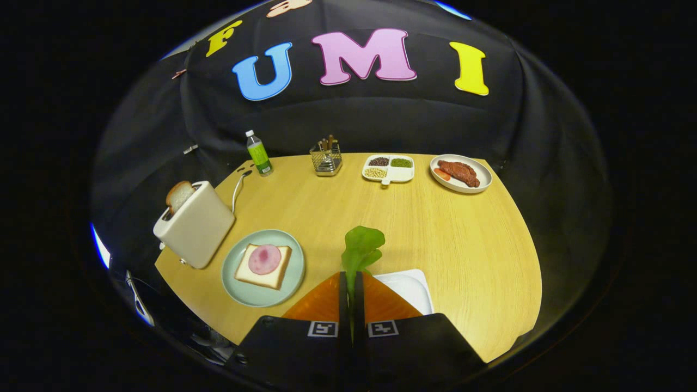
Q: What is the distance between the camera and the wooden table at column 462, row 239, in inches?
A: 12.4 in.
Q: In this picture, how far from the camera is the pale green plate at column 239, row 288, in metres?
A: 0.266 m.
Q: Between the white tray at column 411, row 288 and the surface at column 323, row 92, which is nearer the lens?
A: The white tray at column 411, row 288.
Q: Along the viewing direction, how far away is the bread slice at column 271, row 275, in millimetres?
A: 285 mm.
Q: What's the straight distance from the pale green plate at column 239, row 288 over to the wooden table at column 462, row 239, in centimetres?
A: 47.1 cm.
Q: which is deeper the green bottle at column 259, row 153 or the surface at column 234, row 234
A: The green bottle at column 259, row 153.
